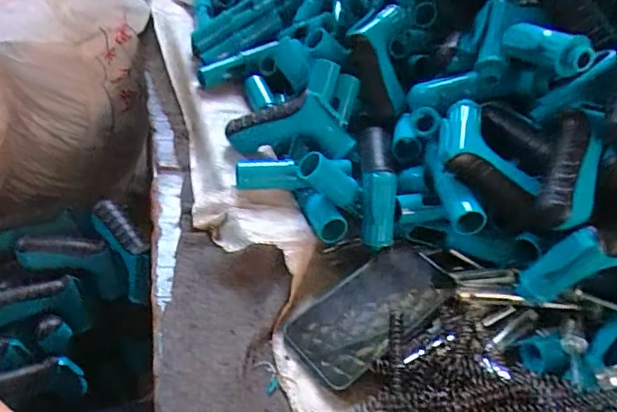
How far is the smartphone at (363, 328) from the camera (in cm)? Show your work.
Opposite edges: (307, 366), (428, 262)
Physical size across the view ≈ 14.5 cm
Size in pixels = √((428 - 307)² + (366 - 262)²) = 160 px
Focal length ≈ 500 px
Distance from the camera = focal length · physical size / size in pixels = 500 · 14.5 / 160 = 45.3 cm
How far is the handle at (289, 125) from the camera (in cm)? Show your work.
Opposite edges: (225, 134), (355, 141)
Physical size across the view ≈ 14.4 cm
Size in pixels = √((355 - 225)² + (141 - 134)²) = 130 px
Distance from the camera = focal length · physical size / size in pixels = 500 · 14.4 / 130 = 55.4 cm
